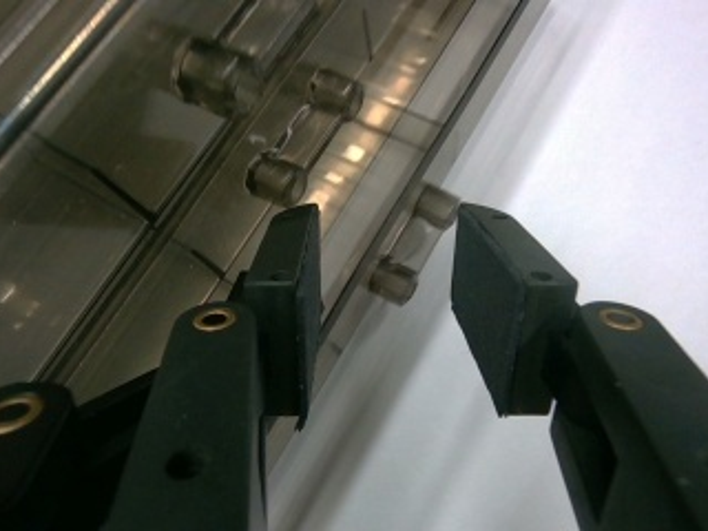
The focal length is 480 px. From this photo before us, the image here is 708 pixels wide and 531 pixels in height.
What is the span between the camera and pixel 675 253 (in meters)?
0.143

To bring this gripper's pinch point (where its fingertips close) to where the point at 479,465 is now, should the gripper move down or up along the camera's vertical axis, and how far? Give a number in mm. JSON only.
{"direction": "down", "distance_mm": 53}

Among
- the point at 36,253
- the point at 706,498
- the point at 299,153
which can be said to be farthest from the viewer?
the point at 299,153

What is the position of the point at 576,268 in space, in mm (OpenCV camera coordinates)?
(68, 1, 146)

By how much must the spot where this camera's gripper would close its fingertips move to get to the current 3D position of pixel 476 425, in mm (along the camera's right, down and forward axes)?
(25, 43, 24)

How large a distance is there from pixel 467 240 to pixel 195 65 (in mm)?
57

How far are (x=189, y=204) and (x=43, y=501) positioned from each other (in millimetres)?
55

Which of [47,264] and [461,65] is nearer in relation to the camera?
[47,264]

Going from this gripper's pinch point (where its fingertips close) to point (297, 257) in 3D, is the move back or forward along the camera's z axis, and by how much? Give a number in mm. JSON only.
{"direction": "back", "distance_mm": 27}

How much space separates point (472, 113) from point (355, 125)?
1.63 inches

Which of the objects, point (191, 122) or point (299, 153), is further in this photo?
point (299, 153)

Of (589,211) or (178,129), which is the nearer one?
(178,129)

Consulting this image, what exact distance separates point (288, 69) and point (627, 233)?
0.371 feet

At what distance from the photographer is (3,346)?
2.71 inches

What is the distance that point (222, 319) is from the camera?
0.076 m

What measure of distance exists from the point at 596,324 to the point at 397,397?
8.0 centimetres

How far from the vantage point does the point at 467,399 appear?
138 mm

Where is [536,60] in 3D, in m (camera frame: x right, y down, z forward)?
(0.066, -0.074, 0.172)

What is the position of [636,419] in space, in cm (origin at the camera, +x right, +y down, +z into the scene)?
(3.2, 1.7, 5.4)

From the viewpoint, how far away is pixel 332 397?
144mm

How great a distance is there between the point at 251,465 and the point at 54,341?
4.9cm

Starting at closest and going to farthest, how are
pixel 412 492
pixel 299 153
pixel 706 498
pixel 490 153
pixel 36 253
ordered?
pixel 706 498 < pixel 36 253 < pixel 299 153 < pixel 412 492 < pixel 490 153

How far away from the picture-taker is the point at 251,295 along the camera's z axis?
77mm

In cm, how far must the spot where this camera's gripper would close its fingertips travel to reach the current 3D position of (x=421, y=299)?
4.0

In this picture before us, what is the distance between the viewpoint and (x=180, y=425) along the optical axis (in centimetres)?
5.5

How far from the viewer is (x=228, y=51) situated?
73 mm

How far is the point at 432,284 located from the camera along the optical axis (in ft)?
0.495
